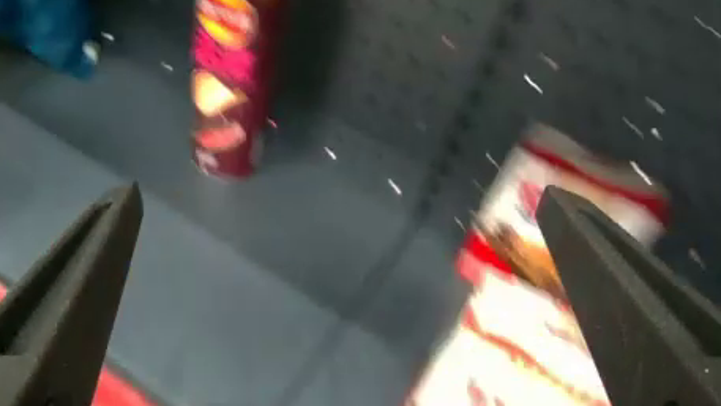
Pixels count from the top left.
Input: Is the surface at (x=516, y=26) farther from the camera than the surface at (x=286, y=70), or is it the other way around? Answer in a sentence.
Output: The surface at (x=286, y=70) is further.
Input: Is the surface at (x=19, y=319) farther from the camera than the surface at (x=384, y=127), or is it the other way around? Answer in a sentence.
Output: The surface at (x=384, y=127) is further.
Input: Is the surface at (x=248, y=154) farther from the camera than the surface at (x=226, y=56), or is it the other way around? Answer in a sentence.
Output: The surface at (x=248, y=154) is further.
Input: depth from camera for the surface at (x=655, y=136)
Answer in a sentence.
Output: The surface at (x=655, y=136) sits about 400mm away.
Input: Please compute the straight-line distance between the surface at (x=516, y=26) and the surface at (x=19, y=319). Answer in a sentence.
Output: It comes to 390mm.
